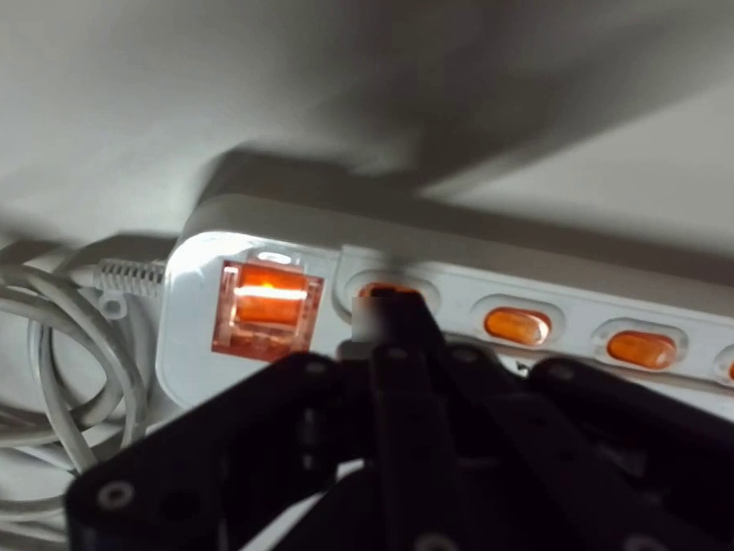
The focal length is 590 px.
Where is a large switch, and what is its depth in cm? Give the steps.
Position in the image: (268, 309)
Opposite edges: (217, 305), (316, 318)
Span in the image = sqrt((316 - 217)**2 + (318 - 305)**2) = 100 px
True span ~ 3.2 cm
Depth = focal length * true span / span in the image = 590 * 3.2 / 100 = 18.9 cm
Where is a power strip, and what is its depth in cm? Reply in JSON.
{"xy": [458, 254], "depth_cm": 19.3}
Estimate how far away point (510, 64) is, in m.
0.193
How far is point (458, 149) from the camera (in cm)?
20.5
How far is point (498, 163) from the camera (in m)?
0.207
